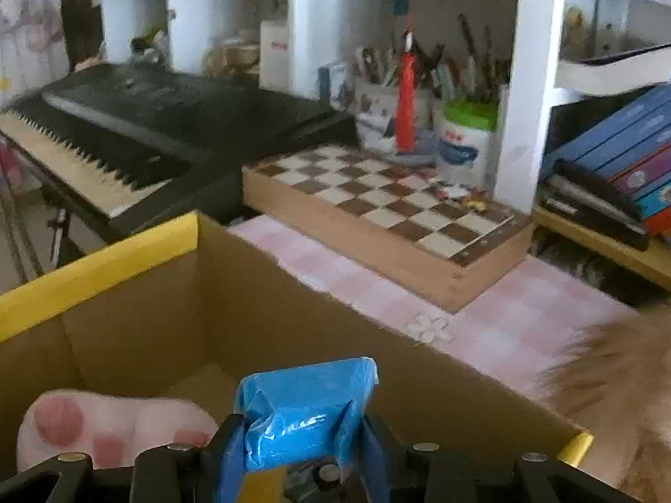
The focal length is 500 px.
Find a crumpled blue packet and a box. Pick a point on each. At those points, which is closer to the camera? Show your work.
Crumpled blue packet: pixel (304, 419), depth ≈ 13.3 cm
Box: pixel (39, 290), depth ≈ 22.7 cm
Comparison: 13.3 < 22.7
Closer to the camera: crumpled blue packet
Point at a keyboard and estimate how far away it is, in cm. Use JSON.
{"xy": [159, 118], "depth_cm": 73.6}
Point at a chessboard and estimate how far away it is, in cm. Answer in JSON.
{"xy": [384, 211], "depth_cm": 44.6}
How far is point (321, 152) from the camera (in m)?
0.57
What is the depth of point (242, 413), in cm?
13.6
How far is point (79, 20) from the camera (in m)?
1.82
